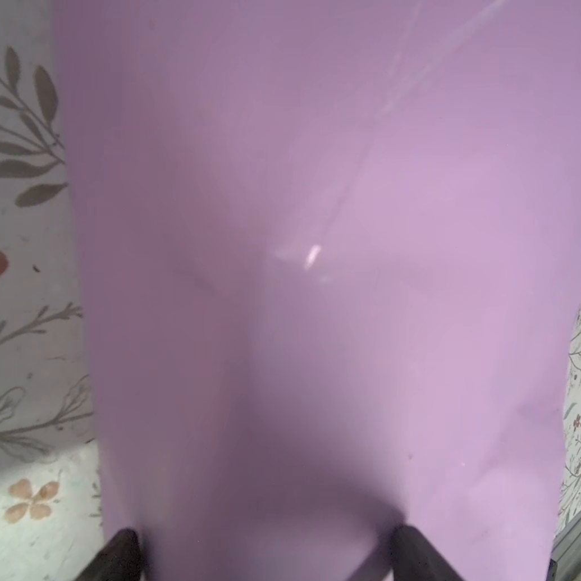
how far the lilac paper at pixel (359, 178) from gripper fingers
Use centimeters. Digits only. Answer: 8.3
